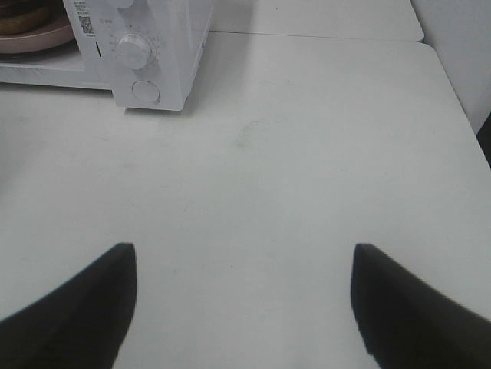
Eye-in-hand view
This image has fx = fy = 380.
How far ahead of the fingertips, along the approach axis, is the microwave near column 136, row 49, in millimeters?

~362 mm.

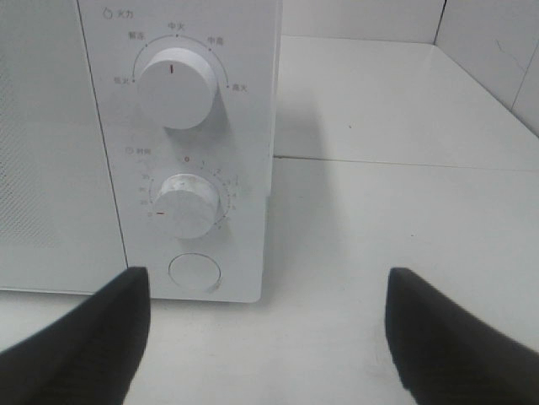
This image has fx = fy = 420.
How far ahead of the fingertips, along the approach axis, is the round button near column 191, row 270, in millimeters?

~152 mm.

